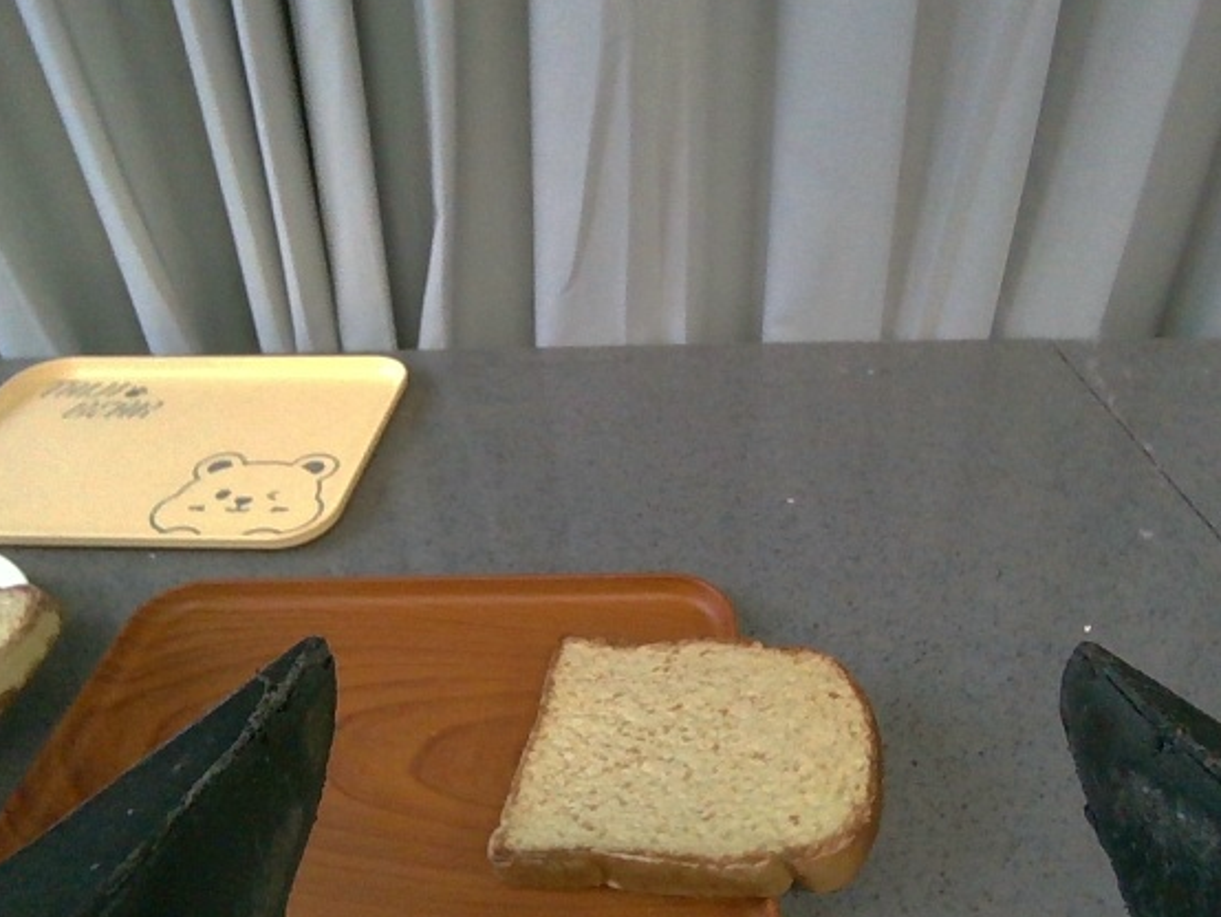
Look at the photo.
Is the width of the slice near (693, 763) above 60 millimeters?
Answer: Yes.
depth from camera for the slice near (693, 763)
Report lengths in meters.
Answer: 0.350
